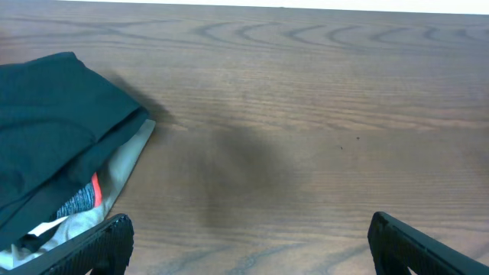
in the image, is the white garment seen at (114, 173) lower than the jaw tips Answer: no
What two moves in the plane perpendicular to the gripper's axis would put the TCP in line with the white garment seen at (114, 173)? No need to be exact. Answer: left: 18 centimeters; down: 12 centimeters
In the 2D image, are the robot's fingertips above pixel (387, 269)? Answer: yes
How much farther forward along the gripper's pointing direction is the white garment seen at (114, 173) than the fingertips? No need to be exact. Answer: about 21 centimeters
